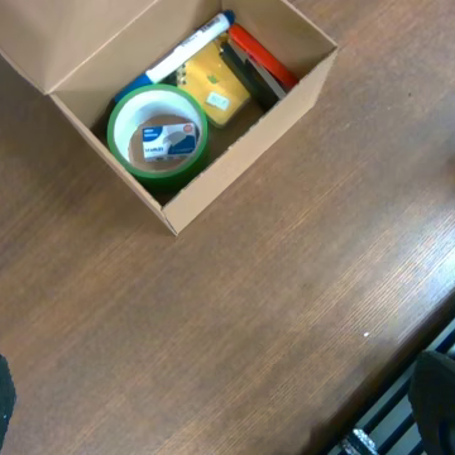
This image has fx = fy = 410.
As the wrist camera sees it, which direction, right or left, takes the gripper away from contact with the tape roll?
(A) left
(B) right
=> B
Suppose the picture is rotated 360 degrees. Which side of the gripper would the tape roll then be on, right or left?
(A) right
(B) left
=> B
